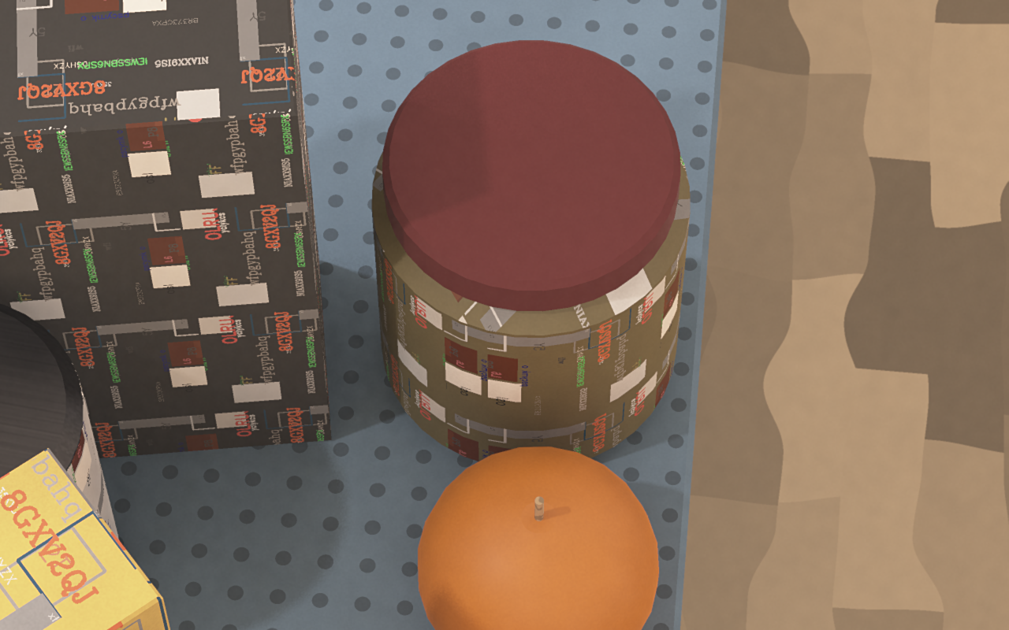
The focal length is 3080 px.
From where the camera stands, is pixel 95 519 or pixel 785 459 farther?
pixel 785 459

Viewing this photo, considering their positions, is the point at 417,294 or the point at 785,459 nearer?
the point at 417,294

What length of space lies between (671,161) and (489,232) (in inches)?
2.17

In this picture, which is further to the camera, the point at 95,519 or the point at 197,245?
the point at 197,245

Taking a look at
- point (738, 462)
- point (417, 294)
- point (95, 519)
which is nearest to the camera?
point (95, 519)

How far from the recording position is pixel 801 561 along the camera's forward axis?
70.18 inches

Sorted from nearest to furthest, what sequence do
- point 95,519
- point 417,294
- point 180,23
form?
point 95,519
point 180,23
point 417,294

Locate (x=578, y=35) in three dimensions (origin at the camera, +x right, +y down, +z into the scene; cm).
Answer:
(2.4, -9.1, 99.8)

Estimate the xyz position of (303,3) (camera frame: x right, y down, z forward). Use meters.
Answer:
(-0.066, -0.102, 1.005)

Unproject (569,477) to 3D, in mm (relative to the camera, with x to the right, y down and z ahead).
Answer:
(18, 45, 850)

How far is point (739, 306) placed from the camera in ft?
6.130

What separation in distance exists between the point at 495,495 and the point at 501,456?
18 millimetres

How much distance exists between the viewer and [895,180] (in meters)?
1.914

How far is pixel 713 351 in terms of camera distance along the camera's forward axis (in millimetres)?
1853

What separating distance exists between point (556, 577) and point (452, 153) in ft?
0.394

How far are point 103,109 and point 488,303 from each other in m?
0.127

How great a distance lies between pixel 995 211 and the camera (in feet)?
6.242

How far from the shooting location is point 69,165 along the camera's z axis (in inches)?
30.79

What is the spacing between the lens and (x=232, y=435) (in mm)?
915

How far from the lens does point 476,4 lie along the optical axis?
39.54 inches

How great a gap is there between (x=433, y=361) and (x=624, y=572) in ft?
0.275

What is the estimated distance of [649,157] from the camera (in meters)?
0.848

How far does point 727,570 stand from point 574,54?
3.109 ft
